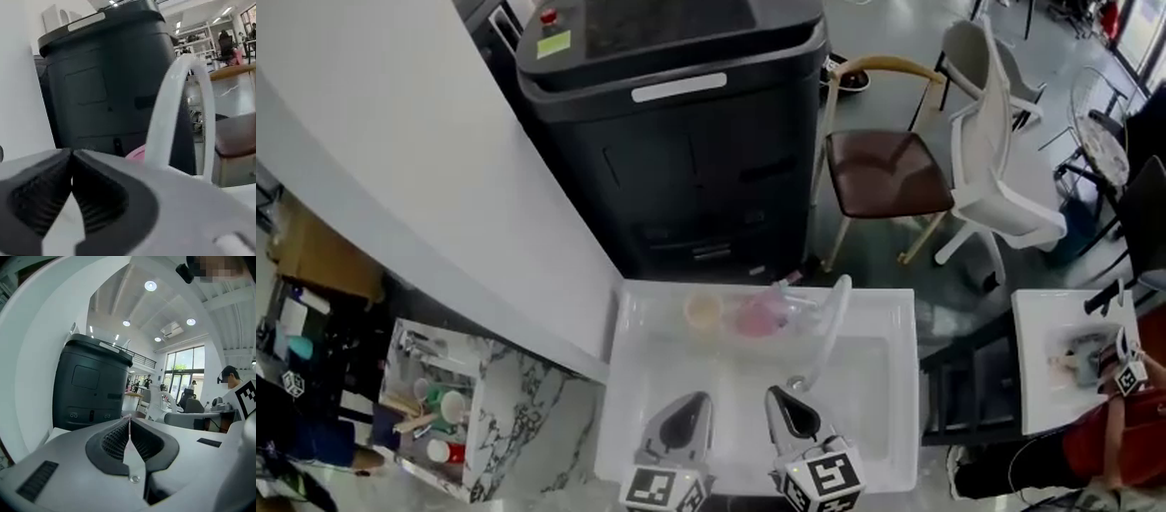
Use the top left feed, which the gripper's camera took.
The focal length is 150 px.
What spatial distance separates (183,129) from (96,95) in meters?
0.34

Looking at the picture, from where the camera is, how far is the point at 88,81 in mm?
499

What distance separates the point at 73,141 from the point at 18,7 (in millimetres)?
599

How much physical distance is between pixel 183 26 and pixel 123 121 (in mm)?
6600

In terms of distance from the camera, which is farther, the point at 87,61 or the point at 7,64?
the point at 87,61

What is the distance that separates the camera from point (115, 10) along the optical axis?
0.36m

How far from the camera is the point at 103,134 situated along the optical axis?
1.876ft

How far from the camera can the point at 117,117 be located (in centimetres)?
54.3

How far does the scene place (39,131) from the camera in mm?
488

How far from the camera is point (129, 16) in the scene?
1.273ft

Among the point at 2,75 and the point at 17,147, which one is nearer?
the point at 2,75

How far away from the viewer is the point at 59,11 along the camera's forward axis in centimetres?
138.6

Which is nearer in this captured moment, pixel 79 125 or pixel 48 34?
pixel 48 34

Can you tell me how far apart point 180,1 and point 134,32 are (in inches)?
225.19

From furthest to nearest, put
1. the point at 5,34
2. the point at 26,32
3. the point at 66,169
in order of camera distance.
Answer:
the point at 26,32 → the point at 5,34 → the point at 66,169

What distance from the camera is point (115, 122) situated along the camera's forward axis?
1.805 feet

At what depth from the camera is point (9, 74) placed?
34.5 cm

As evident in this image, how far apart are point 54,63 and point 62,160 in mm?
530

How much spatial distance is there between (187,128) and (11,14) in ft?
2.56

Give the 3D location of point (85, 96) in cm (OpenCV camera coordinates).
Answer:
(-15.1, -11.2, 52.2)

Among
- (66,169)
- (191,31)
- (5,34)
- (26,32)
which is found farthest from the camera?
(191,31)

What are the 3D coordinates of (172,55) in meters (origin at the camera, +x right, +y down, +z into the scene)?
(0.167, -0.238, 0.505)

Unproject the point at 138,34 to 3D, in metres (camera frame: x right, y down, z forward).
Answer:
(0.053, -0.298, 0.448)
